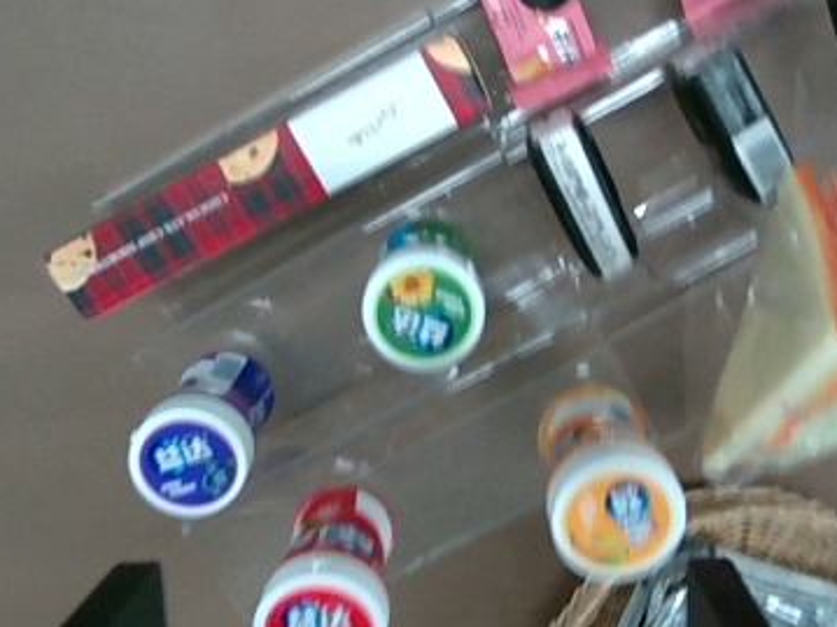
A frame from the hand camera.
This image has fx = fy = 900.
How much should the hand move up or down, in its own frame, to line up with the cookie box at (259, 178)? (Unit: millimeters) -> In the gripper frame, the vertical correction needed to align with the cookie box at (259, 178) is 56 mm up.
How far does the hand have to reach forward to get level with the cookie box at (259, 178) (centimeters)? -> Close to 29.5 cm.
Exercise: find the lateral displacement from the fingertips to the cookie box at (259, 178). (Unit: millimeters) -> For the cookie box at (259, 178): 105 mm to the left.
